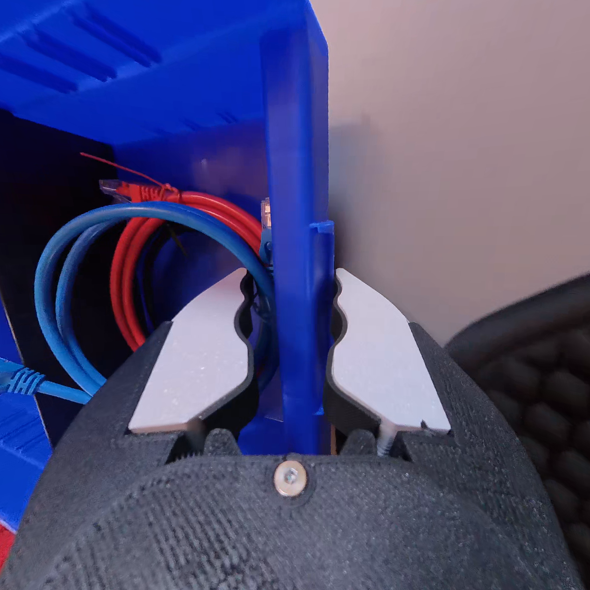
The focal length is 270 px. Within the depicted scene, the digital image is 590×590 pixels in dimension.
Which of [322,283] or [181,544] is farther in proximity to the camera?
[322,283]

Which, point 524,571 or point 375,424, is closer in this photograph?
point 524,571

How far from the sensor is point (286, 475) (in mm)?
52

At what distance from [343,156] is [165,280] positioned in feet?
0.438

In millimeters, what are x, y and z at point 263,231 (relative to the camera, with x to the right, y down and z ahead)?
(-13, -27, 115)

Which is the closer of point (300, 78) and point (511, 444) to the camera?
point (511, 444)

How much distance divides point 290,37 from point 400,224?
83mm

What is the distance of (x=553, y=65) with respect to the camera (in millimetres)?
97

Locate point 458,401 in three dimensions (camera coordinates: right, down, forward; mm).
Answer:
(40, 26, 69)

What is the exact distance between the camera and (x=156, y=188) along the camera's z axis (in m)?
0.147

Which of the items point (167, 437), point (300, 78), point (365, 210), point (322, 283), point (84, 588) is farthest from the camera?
point (365, 210)

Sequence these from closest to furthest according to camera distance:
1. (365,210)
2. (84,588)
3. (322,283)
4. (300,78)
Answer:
1. (84,588)
2. (300,78)
3. (322,283)
4. (365,210)

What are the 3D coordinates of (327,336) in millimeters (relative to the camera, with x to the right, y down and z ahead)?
(14, 18, 119)

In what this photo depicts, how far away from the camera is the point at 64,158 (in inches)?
5.89

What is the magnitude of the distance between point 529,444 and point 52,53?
0.232 meters

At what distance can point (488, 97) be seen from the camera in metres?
0.105

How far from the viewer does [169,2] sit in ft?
0.239

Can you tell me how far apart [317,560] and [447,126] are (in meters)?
0.143

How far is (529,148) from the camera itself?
0.345 ft

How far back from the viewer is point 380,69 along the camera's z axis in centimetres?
11.5

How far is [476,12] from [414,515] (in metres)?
0.158

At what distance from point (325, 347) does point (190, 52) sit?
4.72 inches

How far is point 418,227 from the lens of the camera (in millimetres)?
127
